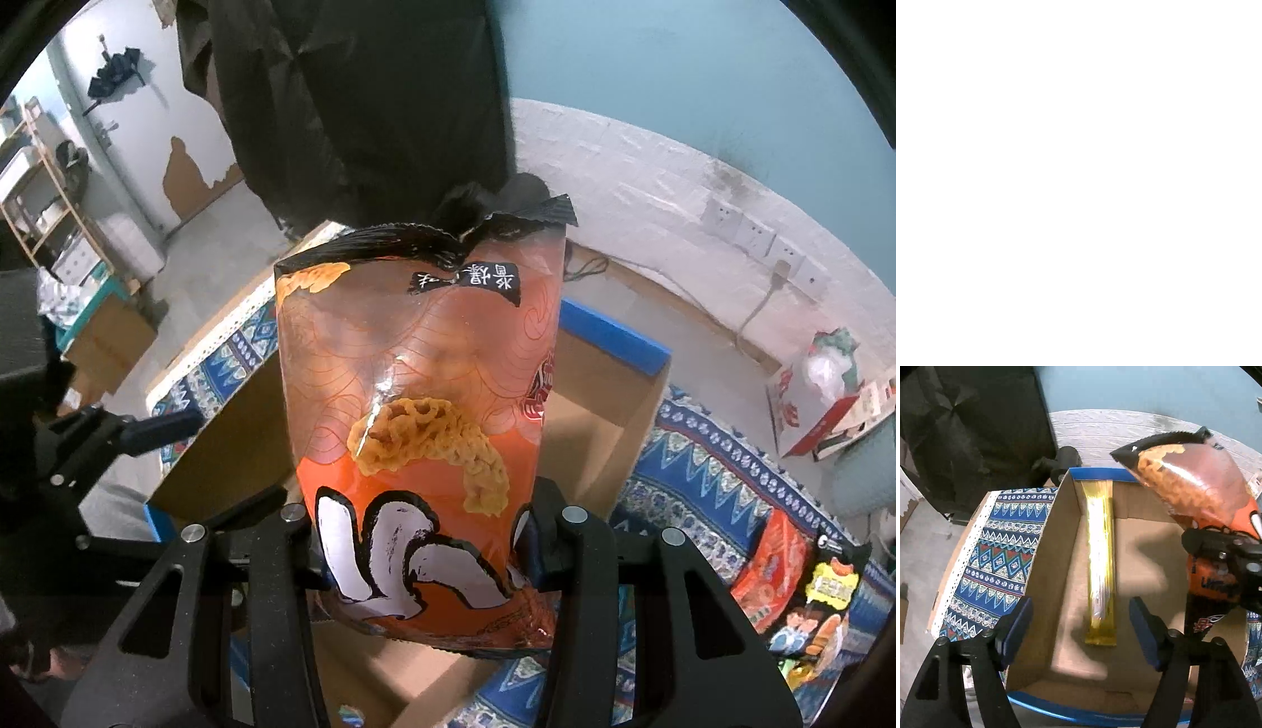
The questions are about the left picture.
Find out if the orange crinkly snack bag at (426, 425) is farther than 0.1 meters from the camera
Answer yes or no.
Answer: No.
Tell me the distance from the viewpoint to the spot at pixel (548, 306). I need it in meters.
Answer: About 0.083 meters.
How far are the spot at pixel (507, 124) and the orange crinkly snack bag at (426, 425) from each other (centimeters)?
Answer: About 87.2 centimeters.
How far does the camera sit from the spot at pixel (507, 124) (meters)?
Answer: About 0.683 meters.
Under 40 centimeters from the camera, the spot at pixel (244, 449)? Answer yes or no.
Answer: Yes.
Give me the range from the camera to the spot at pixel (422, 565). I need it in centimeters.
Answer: About 6.9 centimeters.
